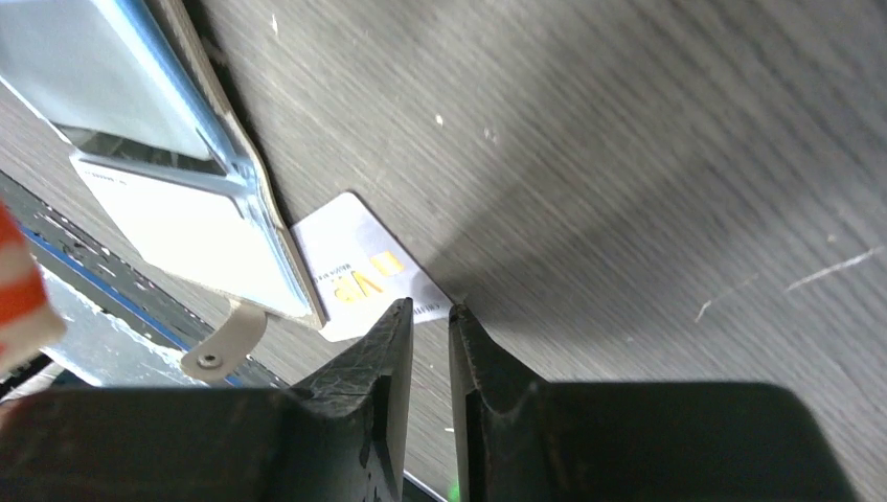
Measured from the camera, the white VIP card at (364,272) is 15.9 centimeters away.
The TCP must translate sideways to align with the white VIP card at (364,272), by 2.3 centimeters left.
